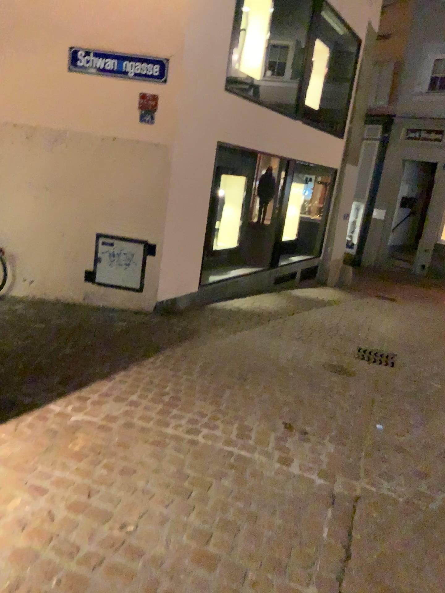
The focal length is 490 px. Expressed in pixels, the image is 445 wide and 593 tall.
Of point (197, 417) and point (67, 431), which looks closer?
point (67, 431)

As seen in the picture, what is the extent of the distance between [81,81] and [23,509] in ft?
12.8

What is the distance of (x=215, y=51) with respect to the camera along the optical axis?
4.88m

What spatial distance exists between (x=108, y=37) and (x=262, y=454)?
12.8 ft

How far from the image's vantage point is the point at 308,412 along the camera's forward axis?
3.32 m

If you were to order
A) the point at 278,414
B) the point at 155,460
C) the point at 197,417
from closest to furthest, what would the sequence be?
the point at 155,460 < the point at 197,417 < the point at 278,414

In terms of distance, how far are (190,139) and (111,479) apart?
11.8 ft

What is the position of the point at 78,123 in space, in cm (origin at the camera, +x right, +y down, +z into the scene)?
(-137, -160, 470)

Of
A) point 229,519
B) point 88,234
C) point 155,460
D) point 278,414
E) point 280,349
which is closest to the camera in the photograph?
point 229,519

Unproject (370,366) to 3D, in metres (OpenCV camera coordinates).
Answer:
(1.39, 0.71, 4.59)

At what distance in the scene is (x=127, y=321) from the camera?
4801mm

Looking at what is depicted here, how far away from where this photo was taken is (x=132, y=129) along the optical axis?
4691 mm

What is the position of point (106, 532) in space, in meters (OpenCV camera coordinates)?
(-0.44, 0.93, 1.88)

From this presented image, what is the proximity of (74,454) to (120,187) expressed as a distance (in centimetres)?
303

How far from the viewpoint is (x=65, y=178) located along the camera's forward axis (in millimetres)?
4828

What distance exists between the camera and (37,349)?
385 centimetres

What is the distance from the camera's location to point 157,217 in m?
4.86

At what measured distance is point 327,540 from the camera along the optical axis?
2043mm

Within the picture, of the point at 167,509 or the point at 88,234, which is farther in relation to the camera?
the point at 88,234

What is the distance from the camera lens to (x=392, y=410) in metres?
3.56

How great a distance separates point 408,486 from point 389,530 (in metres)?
0.44

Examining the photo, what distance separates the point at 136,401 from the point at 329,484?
130 centimetres

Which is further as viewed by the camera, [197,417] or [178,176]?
[178,176]
